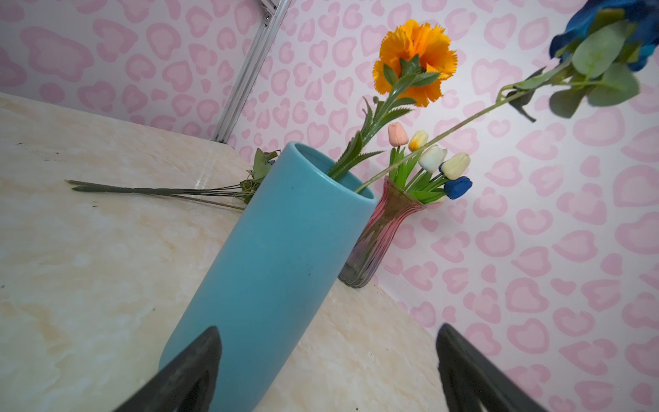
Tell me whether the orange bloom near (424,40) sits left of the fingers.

Nope

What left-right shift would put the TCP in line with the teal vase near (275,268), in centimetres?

Left: 3.0 cm

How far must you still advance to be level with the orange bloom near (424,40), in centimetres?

Approx. 19.8 cm

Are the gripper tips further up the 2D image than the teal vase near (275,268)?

Nope

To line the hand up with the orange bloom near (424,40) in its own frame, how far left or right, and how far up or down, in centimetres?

Right: 9.4 cm, up: 12.1 cm

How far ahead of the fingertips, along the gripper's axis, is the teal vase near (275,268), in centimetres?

Approx. 4.7 cm

